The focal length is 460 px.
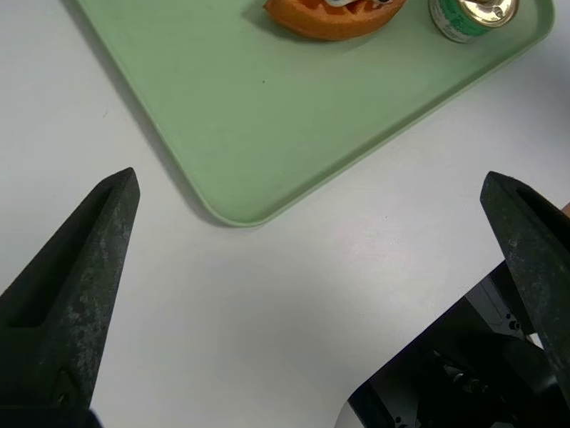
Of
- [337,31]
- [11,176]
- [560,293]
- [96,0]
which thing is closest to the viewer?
[560,293]

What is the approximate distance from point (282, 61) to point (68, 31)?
15.0 cm

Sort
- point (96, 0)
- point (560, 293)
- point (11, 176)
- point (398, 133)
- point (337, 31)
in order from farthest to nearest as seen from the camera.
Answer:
point (398, 133), point (337, 31), point (96, 0), point (11, 176), point (560, 293)

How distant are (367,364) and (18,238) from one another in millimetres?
255

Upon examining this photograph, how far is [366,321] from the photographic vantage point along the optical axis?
1.150 feet

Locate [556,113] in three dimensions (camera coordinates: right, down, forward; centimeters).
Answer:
(25.4, -9.4, 43.1)

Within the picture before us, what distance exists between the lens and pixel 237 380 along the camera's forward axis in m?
0.315

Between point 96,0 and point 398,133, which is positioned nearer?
point 96,0

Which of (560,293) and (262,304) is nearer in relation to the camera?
(560,293)

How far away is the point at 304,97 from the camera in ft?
1.135

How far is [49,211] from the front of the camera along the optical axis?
0.284 meters

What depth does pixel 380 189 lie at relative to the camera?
36.4cm

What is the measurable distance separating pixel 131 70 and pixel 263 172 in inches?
4.48

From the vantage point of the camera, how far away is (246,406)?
0.315 m

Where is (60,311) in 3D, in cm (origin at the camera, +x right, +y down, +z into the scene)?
(-3.7, 1.6, 7.6)

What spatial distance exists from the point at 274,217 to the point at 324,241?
0.147 feet

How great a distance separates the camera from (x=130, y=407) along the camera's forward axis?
0.290 meters

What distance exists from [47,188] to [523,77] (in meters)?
0.408

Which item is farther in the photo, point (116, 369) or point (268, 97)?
point (268, 97)

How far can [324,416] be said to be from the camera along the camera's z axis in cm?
33.3

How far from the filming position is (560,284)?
91 millimetres

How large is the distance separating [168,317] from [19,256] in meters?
0.099

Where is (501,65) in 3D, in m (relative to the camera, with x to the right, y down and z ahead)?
(0.190, -0.130, 0.402)
